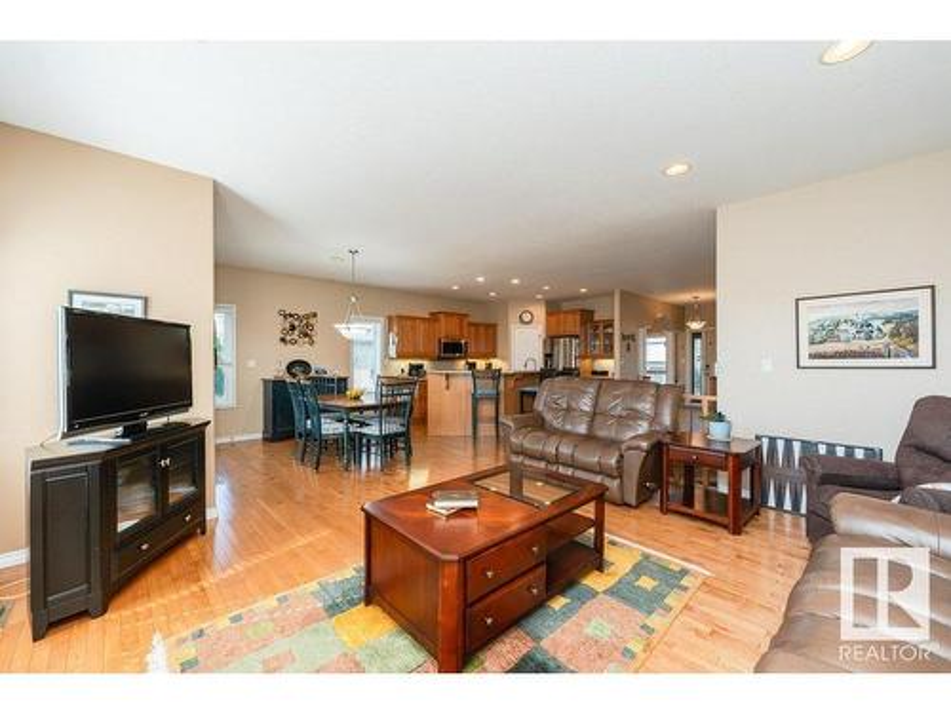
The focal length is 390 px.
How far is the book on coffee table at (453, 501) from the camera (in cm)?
191.1
